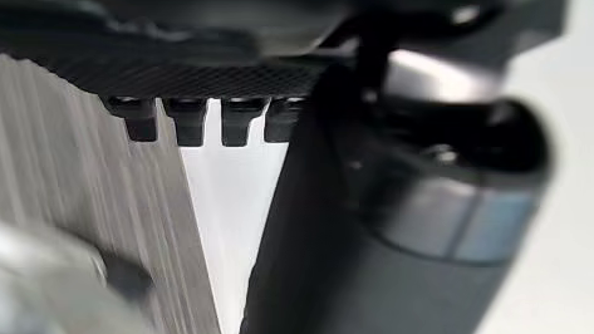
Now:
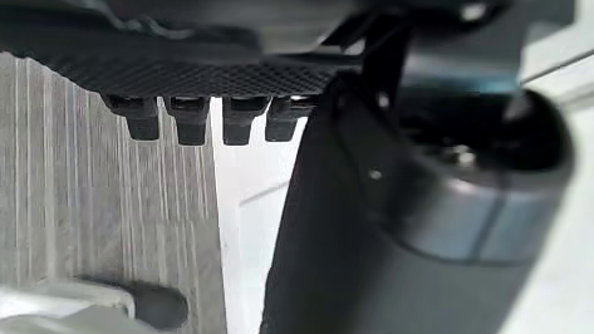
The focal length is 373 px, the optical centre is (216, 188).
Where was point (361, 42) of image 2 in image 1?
on the gripper
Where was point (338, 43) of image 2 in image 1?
on the gripper
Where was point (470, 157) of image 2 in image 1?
on the gripper
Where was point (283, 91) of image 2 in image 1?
on the gripper
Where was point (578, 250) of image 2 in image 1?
hidden
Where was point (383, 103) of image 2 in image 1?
on the gripper
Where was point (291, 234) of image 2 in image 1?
on the gripper
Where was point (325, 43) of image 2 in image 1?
on the gripper
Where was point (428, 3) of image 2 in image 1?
on the gripper
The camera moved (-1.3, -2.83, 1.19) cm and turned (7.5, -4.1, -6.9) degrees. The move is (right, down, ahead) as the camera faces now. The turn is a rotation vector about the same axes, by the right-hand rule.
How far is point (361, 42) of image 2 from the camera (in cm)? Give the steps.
Match in image 1: it moves with the camera, so can't triangulate
Depth by eye ≈ 5.3 cm
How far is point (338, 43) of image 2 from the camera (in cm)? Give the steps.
Match in image 1: it moves with the camera, so can't triangulate
Depth by eye ≈ 5.5 cm
